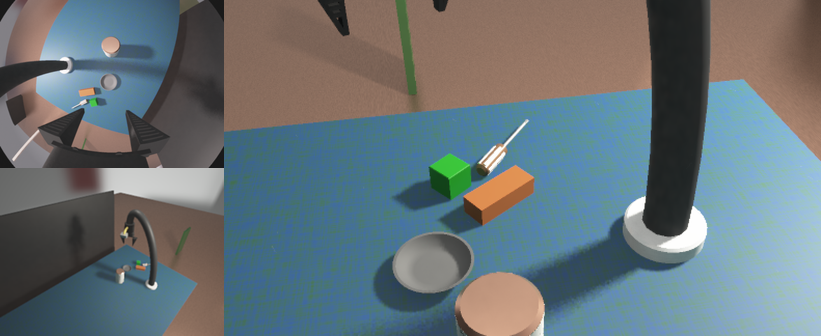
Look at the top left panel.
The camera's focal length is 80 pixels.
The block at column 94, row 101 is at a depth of 391 mm.
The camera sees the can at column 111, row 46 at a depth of 251 mm.
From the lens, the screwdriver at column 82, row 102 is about 410 mm away.
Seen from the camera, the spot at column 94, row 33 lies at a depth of 347 mm.
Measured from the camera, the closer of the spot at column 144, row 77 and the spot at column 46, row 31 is the spot at column 144, row 77.
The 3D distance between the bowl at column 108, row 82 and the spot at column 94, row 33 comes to 268 mm.
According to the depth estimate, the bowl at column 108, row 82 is 399 mm from the camera.
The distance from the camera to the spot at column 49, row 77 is 398 mm.
